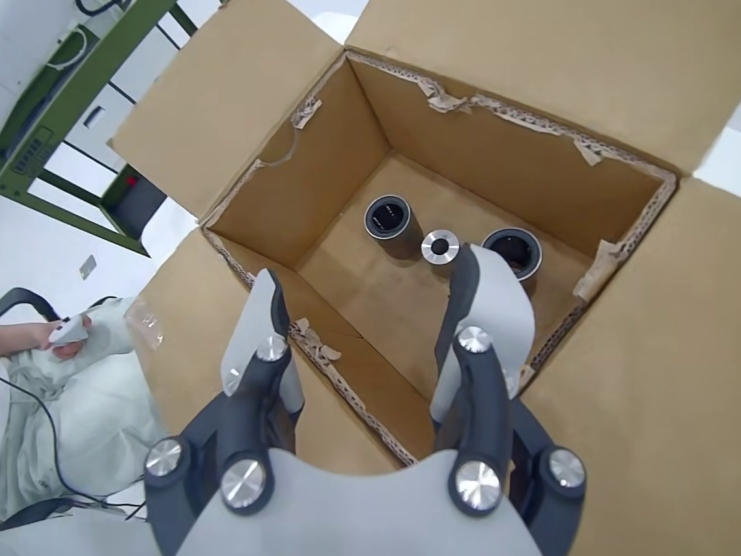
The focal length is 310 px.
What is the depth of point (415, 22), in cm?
25.3
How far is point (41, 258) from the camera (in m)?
1.86
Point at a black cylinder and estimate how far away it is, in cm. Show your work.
Position in the image: (392, 224)
Opposite edges: (378, 198), (408, 258)
Apparent span = √((408 - 378)² + (258 - 198)²) = 67 px
Actual span ≈ 7.7 cm
Depth = focal length × actual span / apparent span = 310 × 7.7 / 67 = 35.6 cm
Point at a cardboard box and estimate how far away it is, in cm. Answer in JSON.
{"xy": [551, 88], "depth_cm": 19.6}
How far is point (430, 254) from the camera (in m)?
0.31
